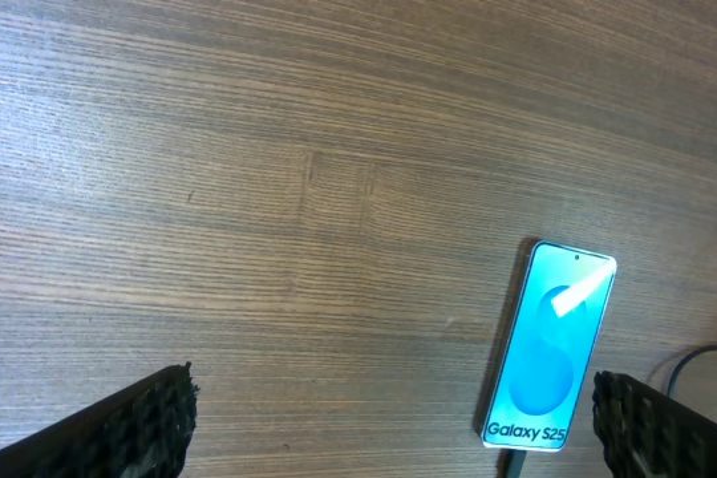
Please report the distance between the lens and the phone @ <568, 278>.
Roughly 29.5 centimetres from the viewpoint.
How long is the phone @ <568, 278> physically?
Looks like 14.6 centimetres.
